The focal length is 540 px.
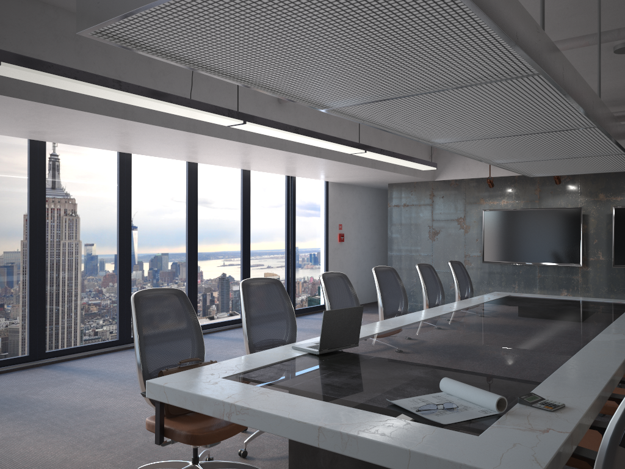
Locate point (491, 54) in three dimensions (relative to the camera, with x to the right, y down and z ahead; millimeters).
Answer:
(805, -814, 2442)

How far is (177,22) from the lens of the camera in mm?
2085

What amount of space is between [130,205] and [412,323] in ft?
14.2

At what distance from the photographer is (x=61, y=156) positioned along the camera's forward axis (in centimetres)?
645

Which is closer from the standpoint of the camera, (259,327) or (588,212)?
(259,327)

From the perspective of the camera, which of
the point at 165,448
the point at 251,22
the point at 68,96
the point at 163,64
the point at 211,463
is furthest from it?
the point at 163,64

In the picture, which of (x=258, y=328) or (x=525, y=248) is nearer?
(x=258, y=328)

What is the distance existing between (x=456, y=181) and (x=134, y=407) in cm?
727

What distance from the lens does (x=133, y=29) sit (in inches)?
85.0

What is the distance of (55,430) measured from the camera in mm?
4130

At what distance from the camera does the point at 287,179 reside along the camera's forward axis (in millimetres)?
9846

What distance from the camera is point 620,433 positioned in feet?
5.13

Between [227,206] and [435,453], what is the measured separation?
7.13 m

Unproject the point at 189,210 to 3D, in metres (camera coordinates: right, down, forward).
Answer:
(-1.82, -0.36, 8.00)

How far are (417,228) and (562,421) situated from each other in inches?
334

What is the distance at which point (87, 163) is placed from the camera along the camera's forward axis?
6718 mm

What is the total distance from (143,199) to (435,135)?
4.45 meters

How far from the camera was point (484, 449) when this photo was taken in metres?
1.88

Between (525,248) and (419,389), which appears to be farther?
(525,248)

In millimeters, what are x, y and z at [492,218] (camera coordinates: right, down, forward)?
(3170, -274, 9546)

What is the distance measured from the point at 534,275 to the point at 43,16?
8087 millimetres

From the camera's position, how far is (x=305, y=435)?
2.15 meters

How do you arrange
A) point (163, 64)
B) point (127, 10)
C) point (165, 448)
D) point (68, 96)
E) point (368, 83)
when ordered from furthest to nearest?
point (163, 64) → point (68, 96) → point (165, 448) → point (368, 83) → point (127, 10)
